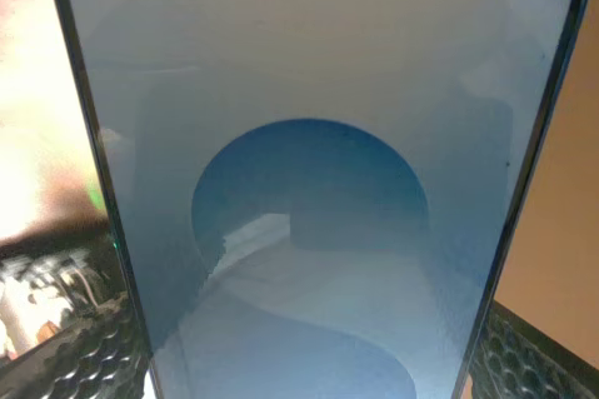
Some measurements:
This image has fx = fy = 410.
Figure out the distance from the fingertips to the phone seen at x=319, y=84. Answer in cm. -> About 6 centimeters.
